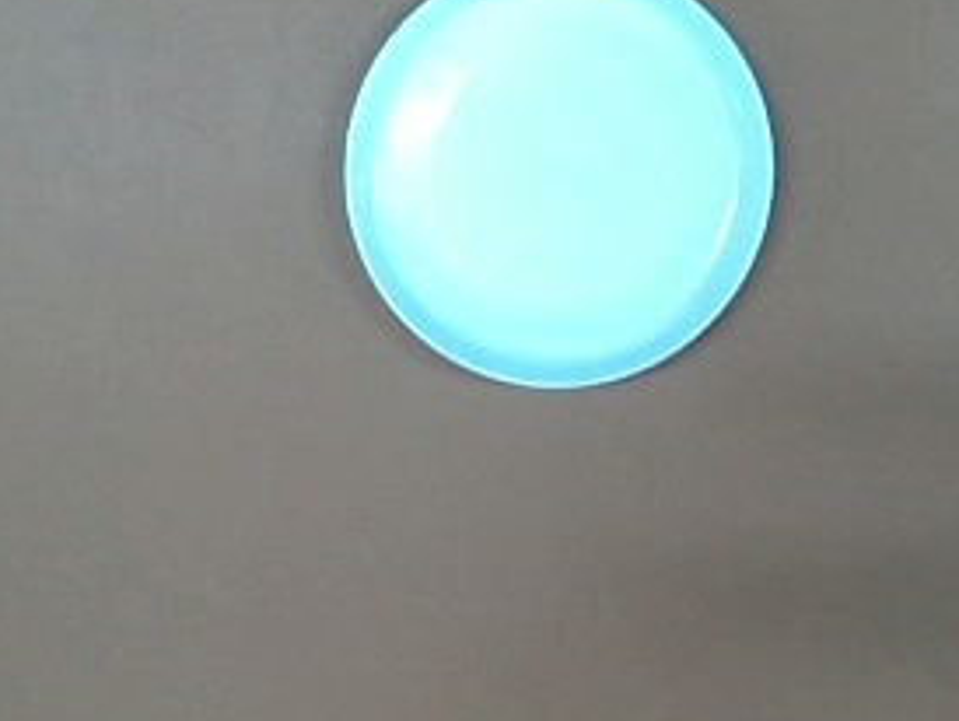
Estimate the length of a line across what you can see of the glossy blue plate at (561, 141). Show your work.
True span: about 18.4 cm
Edge pixels: (348, 171), (771, 171)
Span in the image = 771 - 348 = 423 px
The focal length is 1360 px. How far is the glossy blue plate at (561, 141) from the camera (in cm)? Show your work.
Depth = focal length * true span / span in the image = 1360 * 18.4 / 423 = 59.2 cm
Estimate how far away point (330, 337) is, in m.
0.623
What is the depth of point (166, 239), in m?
0.619
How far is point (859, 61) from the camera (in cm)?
59.2
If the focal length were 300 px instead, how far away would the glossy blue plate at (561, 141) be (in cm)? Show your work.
Depth = focal length * true span / span in the image = 300 * 18.4 / 423 = 13.0 cm
